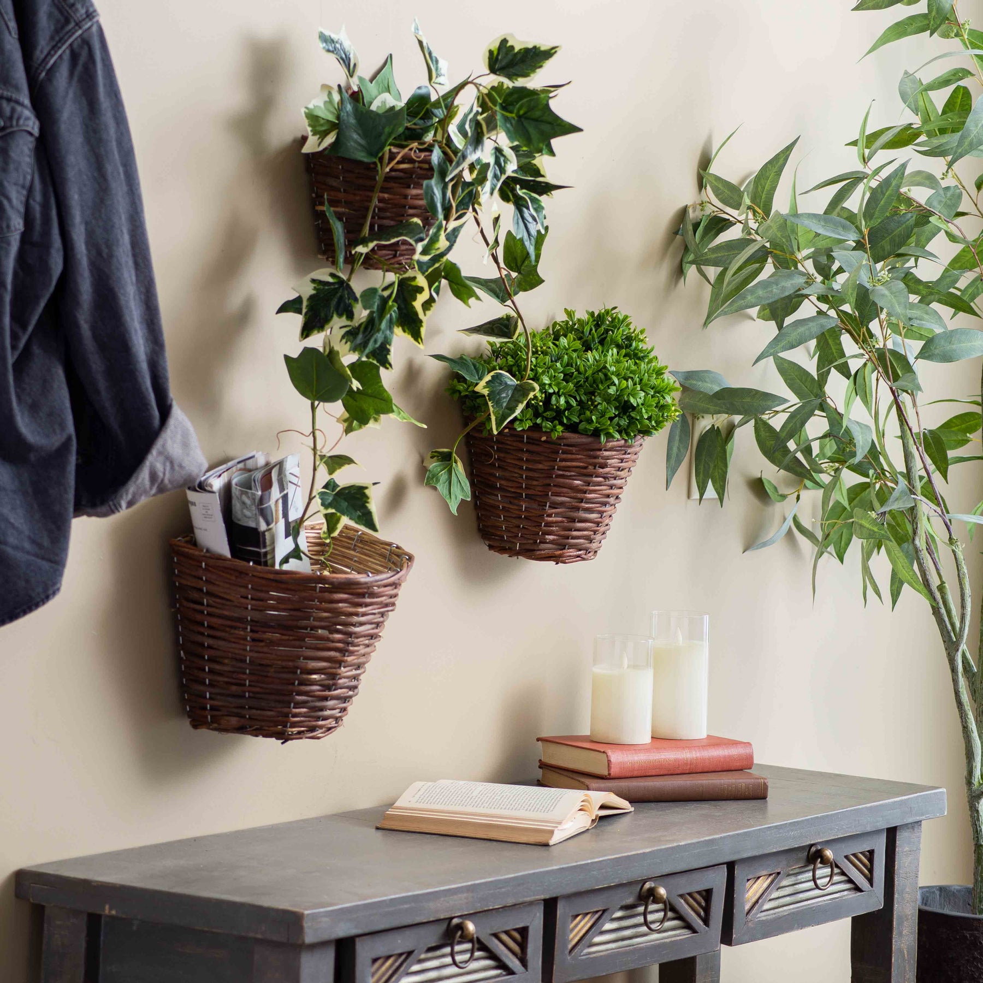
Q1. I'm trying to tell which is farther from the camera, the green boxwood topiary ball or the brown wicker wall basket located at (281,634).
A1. The green boxwood topiary ball

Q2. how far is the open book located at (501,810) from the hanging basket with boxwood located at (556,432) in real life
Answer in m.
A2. 0.41 metres

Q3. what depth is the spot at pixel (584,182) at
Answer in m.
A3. 2.21 metres

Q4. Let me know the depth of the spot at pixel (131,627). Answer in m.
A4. 1.77 metres

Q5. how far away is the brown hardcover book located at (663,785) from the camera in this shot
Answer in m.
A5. 2.00 metres

